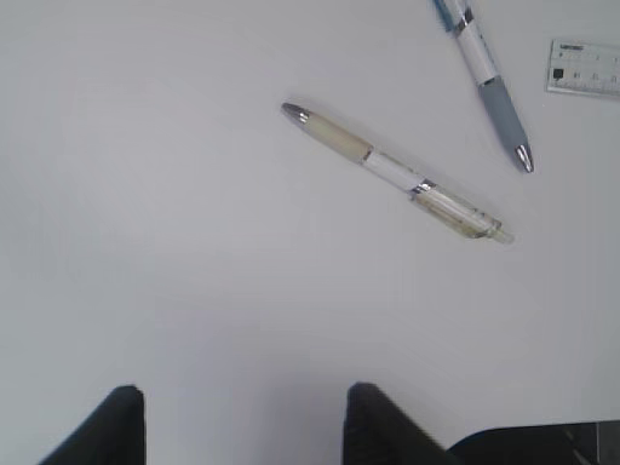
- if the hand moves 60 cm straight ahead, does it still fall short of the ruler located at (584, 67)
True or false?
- False.
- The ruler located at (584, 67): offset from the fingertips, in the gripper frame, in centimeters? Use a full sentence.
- It's 19 cm right, 6 cm up and 25 cm forward in the gripper's frame.
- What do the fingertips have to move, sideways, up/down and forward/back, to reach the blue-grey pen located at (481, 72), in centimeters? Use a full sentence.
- The fingertips need to go 13 cm right, 6 cm up and 25 cm forward.
